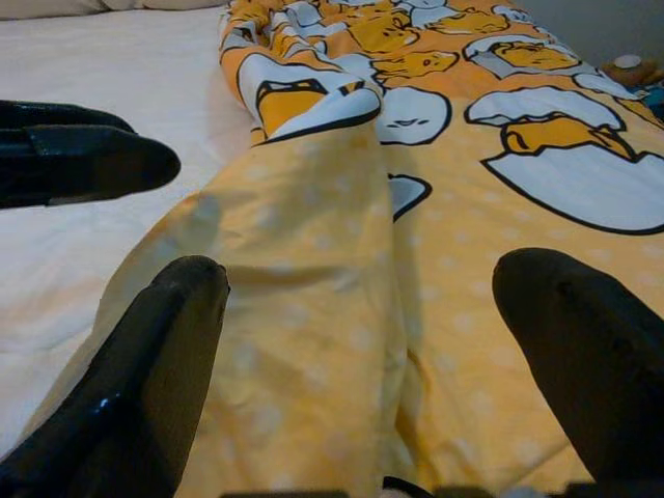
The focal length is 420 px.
Prompt: Judging by depth only, is the yellow cloth at pixel <332, 260> nearer to the viewer than the spot at <631, 213>?
1. No
2. Yes
Response: 2.

Prompt: the depth at the spot at <299, 88>?
1. 15.2 cm
2. 32.5 cm
Response: 2.

Prompt: How far are the spot at <459, 357> and the yellow cloth at pixel <332, 260> from each other?
1. 8.0 cm
2. 4.3 cm
Response: 1.

Prompt: Which is at a greater distance from the camera, the spot at <232, 356> or the spot at <364, 68>?
1. the spot at <232, 356>
2. the spot at <364, 68>
Response: 2.

Prompt: Guess how far the spot at <459, 357> is from the lens.
1. 21.1 cm
2. 42.4 cm
Response: 1.

Prompt: How much farther from the camera is the spot at <167, 67> than the spot at <220, 424>?
1. 23.5 cm
2. 50.6 cm
Response: 2.

